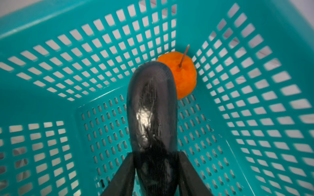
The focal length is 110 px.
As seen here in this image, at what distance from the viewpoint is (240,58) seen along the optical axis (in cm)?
10.3

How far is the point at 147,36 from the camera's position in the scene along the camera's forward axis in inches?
5.03

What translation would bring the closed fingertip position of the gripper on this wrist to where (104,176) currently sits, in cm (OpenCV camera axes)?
(-6.8, 5.3, 5.4)

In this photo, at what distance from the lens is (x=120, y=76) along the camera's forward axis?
15.7cm

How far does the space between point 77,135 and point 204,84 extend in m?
0.192

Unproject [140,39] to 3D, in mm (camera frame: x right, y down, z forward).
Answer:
(-17, -61, 128)

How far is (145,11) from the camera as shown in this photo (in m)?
0.104

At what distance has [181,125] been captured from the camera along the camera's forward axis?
0.522 ft

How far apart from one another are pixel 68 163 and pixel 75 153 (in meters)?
0.012

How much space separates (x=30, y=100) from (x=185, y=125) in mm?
188

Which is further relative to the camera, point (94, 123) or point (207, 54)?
point (94, 123)

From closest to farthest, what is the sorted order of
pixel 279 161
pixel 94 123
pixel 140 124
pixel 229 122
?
pixel 140 124 → pixel 279 161 → pixel 229 122 → pixel 94 123

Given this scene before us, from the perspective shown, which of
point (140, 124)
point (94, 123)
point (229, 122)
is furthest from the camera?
point (94, 123)

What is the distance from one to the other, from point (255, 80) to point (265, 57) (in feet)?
0.064

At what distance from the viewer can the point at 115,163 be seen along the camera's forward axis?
151 mm

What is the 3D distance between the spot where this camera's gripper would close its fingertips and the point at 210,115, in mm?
105

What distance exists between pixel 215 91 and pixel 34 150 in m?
0.211

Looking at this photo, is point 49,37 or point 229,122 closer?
point 49,37

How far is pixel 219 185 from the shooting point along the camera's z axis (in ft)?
0.471

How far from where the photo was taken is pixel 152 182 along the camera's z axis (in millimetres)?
75

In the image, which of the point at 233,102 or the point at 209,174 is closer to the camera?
the point at 233,102

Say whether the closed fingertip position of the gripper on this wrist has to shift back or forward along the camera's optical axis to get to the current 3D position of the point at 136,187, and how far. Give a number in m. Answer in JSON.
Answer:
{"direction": "forward", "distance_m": 0.049}

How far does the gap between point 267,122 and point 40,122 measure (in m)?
0.235

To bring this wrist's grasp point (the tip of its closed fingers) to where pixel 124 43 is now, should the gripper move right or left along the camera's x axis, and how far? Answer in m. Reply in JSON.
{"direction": "left", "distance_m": 0.032}

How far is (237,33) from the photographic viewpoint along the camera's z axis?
0.099 m

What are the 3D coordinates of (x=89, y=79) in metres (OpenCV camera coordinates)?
(-0.083, -0.018, 0.138)

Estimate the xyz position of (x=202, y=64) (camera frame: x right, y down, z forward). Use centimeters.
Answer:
(6.4, -3.7, 14.7)
